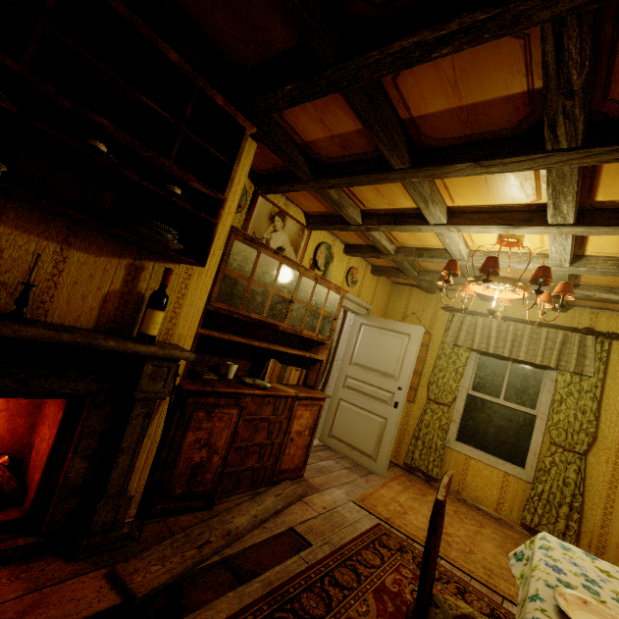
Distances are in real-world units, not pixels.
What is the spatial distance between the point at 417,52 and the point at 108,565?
299cm

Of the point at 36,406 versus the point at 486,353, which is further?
the point at 486,353

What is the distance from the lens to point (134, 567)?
1.75 m

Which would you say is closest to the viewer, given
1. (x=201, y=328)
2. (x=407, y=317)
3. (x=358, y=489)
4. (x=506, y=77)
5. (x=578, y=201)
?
(x=506, y=77)

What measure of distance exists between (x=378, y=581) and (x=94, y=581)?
1810mm

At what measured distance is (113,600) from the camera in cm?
158

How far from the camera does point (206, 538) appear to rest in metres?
2.13

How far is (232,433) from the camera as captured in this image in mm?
2548

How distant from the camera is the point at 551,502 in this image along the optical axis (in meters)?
3.69

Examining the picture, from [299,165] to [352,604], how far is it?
10.0 feet

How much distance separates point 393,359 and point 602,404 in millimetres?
2426

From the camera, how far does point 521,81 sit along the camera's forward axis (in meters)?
1.42

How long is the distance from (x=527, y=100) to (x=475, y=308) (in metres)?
3.75

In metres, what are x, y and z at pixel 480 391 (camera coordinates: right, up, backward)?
(2.48, -1.20, -4.56)

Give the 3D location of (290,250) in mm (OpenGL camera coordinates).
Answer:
(-215, 679, -3621)

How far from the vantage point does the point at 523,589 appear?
1443 mm

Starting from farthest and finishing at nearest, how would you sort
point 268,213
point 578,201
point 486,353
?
1. point 486,353
2. point 268,213
3. point 578,201

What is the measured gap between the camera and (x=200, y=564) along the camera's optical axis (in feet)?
6.41

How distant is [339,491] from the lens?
3471mm

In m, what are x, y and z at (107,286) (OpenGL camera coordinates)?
(-1.16, 0.13, -1.80)

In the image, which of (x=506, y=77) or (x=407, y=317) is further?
(x=407, y=317)

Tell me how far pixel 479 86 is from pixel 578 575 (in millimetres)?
2297

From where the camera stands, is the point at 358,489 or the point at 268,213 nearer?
the point at 268,213
